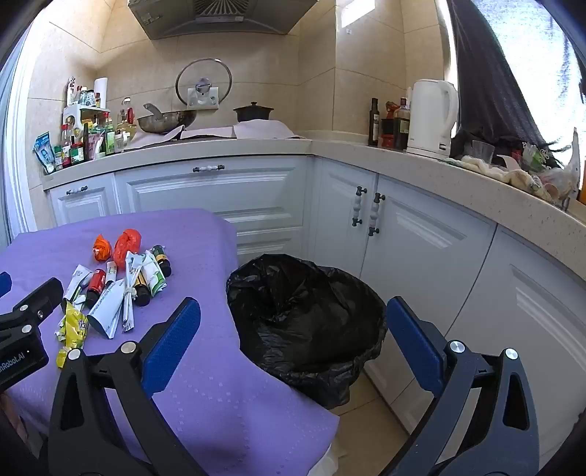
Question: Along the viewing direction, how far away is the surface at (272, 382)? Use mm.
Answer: 193 mm

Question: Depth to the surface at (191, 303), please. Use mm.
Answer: 102 mm

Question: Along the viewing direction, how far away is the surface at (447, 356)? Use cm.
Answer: 6 cm

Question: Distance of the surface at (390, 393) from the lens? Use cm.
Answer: 54 cm

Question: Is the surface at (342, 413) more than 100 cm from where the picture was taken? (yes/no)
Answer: no

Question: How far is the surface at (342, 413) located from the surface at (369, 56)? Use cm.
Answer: 152 cm

